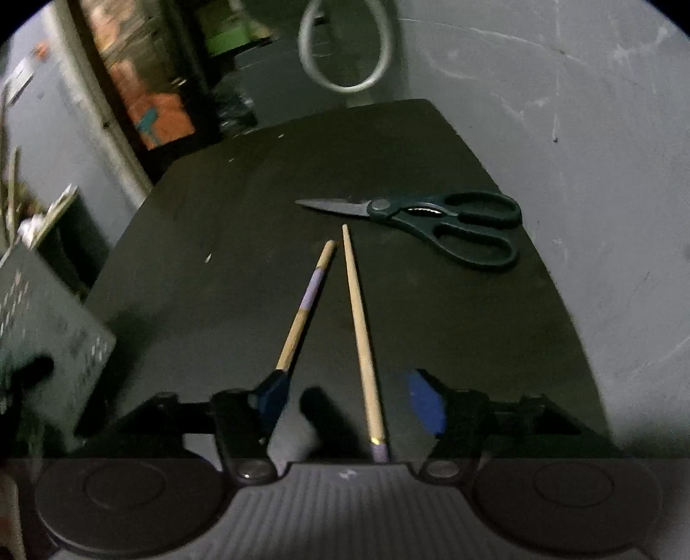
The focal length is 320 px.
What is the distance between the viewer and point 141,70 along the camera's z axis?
104.7 cm

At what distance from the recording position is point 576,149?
12.6 cm

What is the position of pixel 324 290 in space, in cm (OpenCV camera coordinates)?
(-1.9, -0.8, 22.7)

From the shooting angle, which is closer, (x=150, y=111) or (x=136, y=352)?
(x=136, y=352)

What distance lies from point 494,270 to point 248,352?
0.584ft

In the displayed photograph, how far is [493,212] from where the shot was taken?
0.229m

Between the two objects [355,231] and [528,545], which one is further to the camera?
[355,231]

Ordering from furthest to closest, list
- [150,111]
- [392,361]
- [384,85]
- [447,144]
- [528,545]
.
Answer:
[150,111] → [384,85] → [447,144] → [392,361] → [528,545]

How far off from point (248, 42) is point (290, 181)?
1.716 meters

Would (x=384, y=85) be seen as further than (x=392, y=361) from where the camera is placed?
Yes

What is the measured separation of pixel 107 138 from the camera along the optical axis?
25.77 inches

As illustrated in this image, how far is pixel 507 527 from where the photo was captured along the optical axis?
3.6 cm

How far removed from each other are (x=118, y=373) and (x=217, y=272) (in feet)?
0.429

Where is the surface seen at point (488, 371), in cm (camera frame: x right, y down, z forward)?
(7.7, 3.9, 16.4)

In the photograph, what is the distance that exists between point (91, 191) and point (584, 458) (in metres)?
1.220

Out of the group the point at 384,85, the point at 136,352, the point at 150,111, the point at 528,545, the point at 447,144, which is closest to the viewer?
the point at 528,545

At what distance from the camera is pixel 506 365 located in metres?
0.163

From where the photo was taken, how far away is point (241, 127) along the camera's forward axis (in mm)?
1464

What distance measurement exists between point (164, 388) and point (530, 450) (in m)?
0.232

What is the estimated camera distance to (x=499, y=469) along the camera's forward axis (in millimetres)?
51

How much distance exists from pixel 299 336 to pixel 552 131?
0.683ft

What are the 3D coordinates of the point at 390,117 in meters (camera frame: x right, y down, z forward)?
(0.059, -0.269, 0.411)

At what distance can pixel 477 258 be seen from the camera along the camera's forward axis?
213 millimetres
